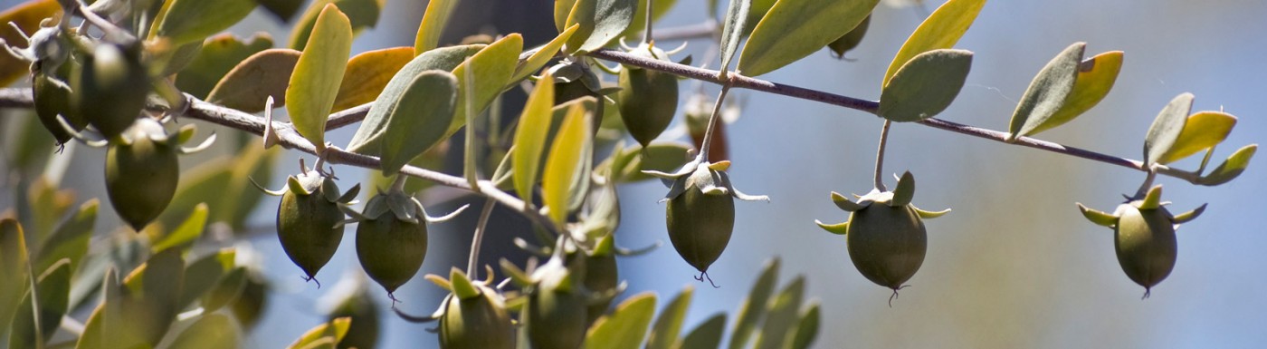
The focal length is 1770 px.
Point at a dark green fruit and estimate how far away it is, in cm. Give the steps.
Position in the image: (141, 174)
Opposite edges: (136, 228), (147, 118)
Span in the image = √((147 - 136)² + (228 - 118)²) = 111 px
Actual span ≈ 2.3 cm
Distance from the camera = focal length × actual span / span in the image = 1770 × 2.3 / 111 = 36.7 cm
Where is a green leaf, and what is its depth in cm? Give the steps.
Position in the image: (398, 88)
Opposite edges: (347, 149), (481, 44)
Span in the image = √((481 - 347)² + (149 - 44)²) = 170 px
Actual span ≈ 3.4 cm
Distance from the camera = focal length × actual span / span in the image = 1770 × 3.4 / 170 = 35.4 cm
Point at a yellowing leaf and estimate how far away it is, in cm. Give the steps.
Position in the image: (532, 137)
Opposite edges: (519, 198), (547, 72)
Span in the image = √((547 - 519)² + (198 - 72)²) = 129 px
Actual span ≈ 2.4 cm
Distance from the camera = focal length × actual span / span in the image = 1770 × 2.4 / 129 = 32.9 cm
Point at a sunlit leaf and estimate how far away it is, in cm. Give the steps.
Position in the image: (564, 162)
Opposite edges: (550, 218), (578, 104)
Span in the image = √((578 - 550)² + (218 - 104)²) = 117 px
Actual span ≈ 2.1 cm
Distance from the camera = focal length × actual span / span in the image = 1770 × 2.1 / 117 = 31.8 cm
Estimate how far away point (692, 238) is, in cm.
36.9
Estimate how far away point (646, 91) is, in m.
0.392
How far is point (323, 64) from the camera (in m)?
0.345
